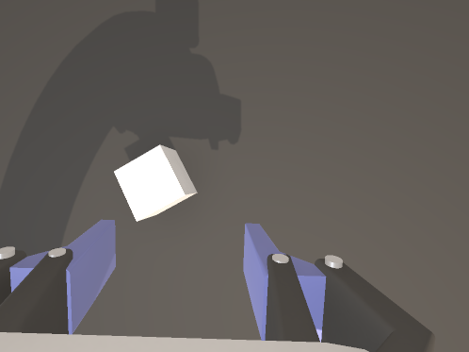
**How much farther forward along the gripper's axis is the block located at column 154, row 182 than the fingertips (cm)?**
9.2 cm

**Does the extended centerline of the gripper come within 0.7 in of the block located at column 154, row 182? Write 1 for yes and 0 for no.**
0

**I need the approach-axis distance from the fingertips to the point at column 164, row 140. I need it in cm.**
14.3 cm

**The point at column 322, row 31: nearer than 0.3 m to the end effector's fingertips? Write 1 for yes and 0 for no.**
1

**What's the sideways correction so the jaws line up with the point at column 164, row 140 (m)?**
0.028 m to the left

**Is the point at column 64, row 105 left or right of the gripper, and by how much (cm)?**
13.4 cm to the left

